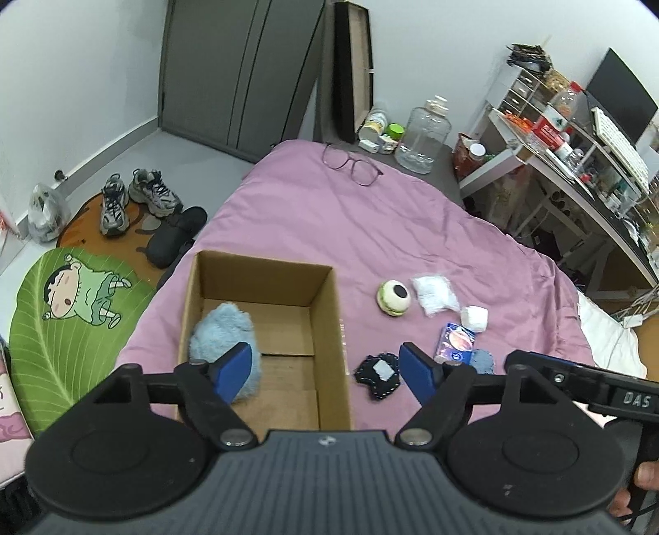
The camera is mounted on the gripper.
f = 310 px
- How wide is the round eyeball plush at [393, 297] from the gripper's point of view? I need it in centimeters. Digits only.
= 5.4
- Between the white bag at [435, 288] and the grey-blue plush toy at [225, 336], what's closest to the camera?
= grey-blue plush toy
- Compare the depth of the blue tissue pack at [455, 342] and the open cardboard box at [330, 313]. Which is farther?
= blue tissue pack
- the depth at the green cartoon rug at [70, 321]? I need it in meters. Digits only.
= 0.677
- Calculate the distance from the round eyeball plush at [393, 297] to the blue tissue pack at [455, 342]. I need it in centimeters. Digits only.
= 11.7
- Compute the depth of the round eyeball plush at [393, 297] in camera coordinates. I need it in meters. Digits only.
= 0.448
